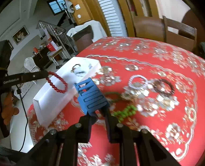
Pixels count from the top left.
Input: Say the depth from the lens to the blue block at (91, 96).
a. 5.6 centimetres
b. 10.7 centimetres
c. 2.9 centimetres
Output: b. 10.7 centimetres
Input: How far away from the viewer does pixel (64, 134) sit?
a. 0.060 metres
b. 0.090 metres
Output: a. 0.060 metres
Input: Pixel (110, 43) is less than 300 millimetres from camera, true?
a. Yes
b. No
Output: b. No
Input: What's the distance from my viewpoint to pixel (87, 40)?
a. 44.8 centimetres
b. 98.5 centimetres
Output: b. 98.5 centimetres
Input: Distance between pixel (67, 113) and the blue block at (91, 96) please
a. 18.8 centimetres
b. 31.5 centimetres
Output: a. 18.8 centimetres
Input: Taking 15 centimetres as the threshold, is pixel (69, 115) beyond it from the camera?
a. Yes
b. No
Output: a. Yes
